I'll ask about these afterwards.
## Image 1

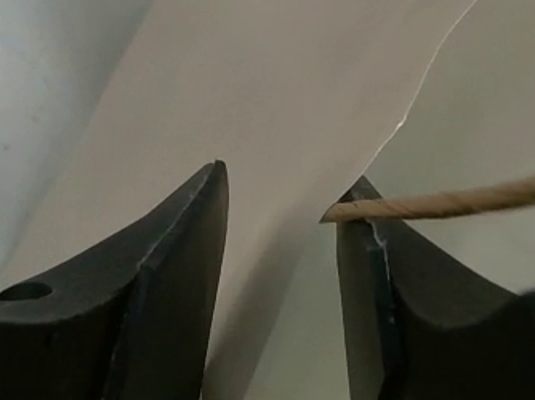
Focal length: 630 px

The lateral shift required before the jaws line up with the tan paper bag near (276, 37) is 0.7 cm left.
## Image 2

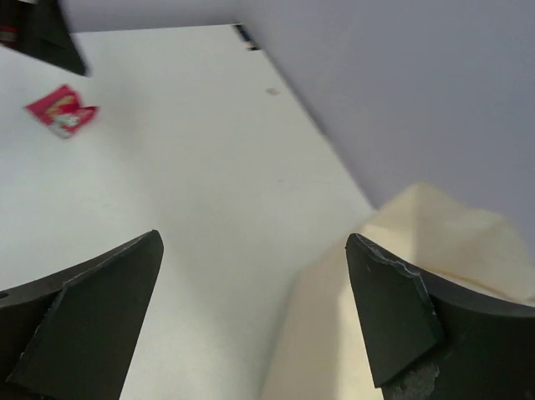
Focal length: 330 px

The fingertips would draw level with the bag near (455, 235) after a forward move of 13.4 cm.
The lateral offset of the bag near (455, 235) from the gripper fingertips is 22.7 cm right.
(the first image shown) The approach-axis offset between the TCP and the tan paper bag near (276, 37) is 10.5 cm.
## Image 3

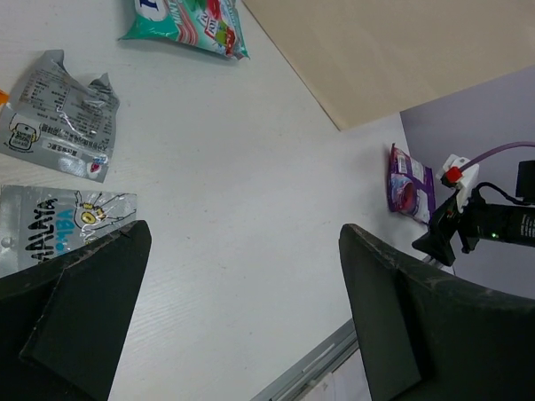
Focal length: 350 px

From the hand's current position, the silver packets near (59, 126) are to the left.
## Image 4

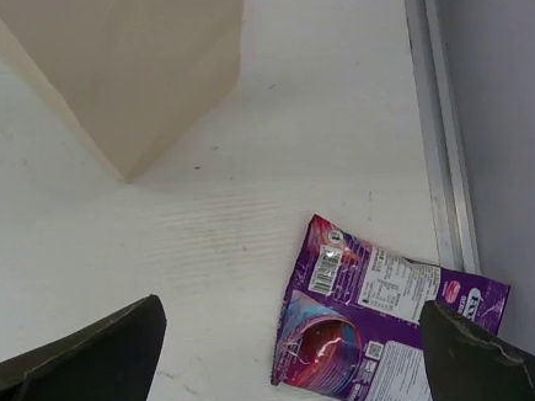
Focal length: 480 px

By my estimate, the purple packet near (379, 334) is 36.0 cm from the camera.
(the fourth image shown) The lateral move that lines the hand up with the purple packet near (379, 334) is 5.6 cm right.
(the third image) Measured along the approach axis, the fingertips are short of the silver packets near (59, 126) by 15.1 cm.
